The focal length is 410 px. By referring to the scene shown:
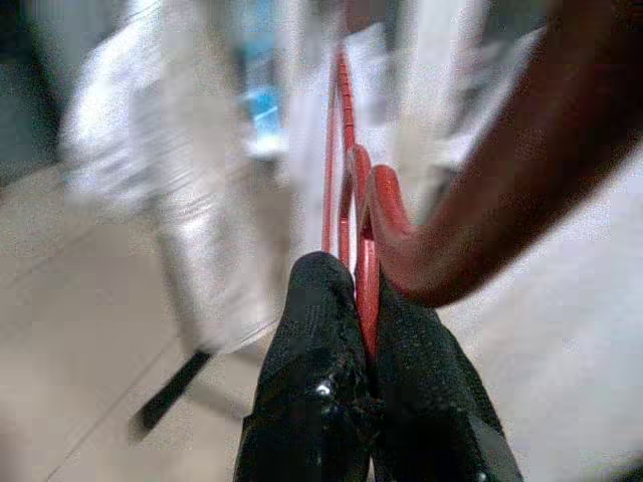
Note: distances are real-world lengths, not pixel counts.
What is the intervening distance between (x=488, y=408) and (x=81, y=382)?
40.01 inches

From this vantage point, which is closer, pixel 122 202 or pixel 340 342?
pixel 340 342

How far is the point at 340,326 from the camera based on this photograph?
0.066 metres

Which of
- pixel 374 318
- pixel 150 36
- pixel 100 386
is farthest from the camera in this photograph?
pixel 100 386

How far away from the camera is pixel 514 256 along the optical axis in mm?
55

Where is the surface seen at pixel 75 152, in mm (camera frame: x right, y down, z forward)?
(-252, -86, 415)

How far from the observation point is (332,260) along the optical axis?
8.5 centimetres

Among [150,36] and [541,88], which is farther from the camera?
[150,36]

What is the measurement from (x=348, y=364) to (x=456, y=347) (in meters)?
0.020

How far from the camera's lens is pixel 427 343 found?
0.064m

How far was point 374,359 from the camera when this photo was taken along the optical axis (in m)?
0.067

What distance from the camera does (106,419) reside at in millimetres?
822

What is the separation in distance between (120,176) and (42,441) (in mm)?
687

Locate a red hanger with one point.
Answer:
[368, 291]

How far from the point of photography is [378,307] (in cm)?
7.3

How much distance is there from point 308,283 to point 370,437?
28 mm

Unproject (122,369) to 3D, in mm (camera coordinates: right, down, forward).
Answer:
(-443, 294, 895)

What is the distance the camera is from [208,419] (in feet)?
2.712
